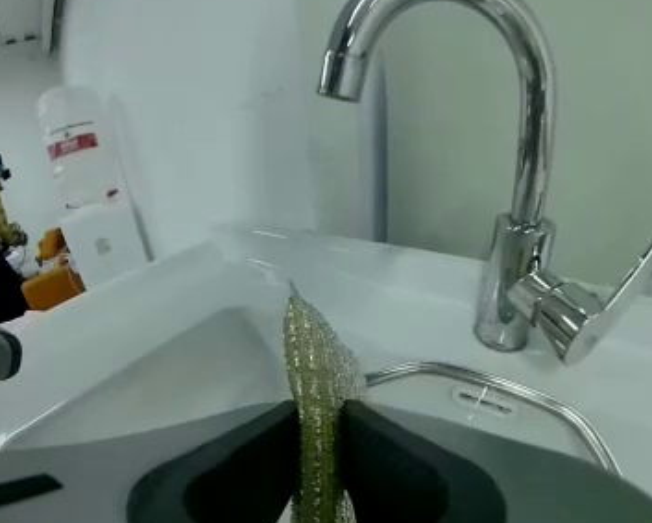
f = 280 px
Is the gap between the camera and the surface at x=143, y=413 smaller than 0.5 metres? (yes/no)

yes

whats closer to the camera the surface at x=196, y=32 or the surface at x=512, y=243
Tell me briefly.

The surface at x=512, y=243 is closest.

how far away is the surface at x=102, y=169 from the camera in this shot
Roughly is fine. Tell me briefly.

0.90 metres from the camera.

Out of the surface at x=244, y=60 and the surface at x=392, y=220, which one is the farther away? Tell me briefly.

the surface at x=392, y=220

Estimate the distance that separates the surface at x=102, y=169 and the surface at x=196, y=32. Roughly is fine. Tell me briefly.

Somewhere around 0.82 metres.

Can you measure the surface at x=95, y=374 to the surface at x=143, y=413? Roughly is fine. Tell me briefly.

About 0.07 metres, straight-line.

